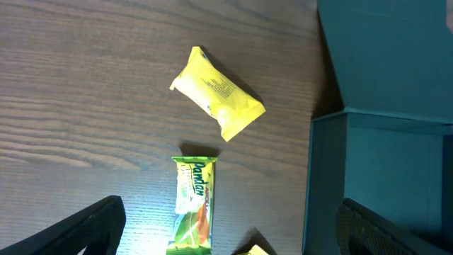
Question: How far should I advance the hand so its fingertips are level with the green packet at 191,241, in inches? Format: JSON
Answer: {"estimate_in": 4.4}

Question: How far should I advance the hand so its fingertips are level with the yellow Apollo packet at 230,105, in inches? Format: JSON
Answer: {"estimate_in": 7.4}

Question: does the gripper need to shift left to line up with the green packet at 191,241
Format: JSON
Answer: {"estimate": true}

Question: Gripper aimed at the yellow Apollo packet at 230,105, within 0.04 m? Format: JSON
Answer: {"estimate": true}

